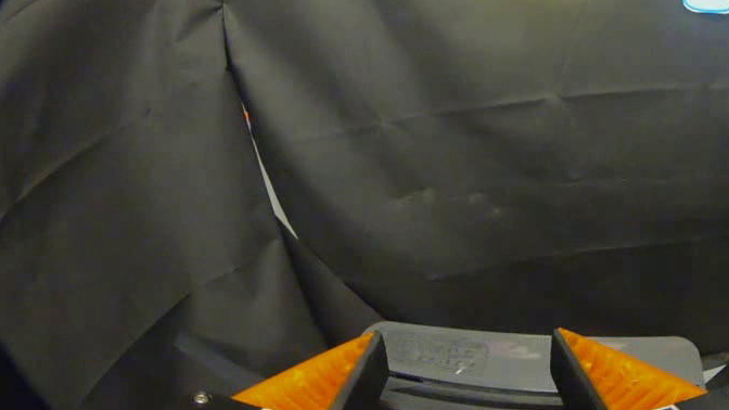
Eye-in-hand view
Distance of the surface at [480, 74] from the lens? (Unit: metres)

0.494 metres.

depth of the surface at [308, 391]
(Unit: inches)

4.1 inches.

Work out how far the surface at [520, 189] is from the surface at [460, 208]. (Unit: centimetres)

11.3 centimetres.

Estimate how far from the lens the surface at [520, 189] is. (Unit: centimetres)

56.7 centimetres.

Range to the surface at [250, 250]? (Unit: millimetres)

662 millimetres.

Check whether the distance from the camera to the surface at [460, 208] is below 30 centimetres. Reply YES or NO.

NO.

